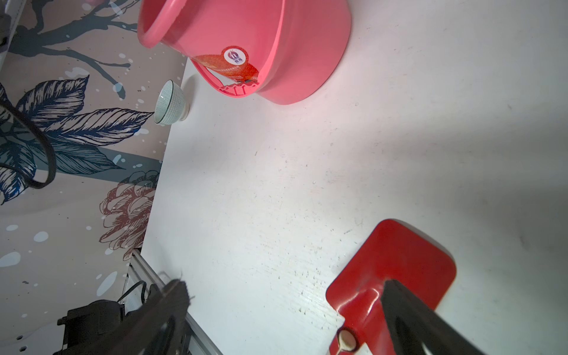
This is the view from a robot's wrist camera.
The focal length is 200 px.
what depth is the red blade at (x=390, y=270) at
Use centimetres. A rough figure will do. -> About 16 cm.
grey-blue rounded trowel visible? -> No.
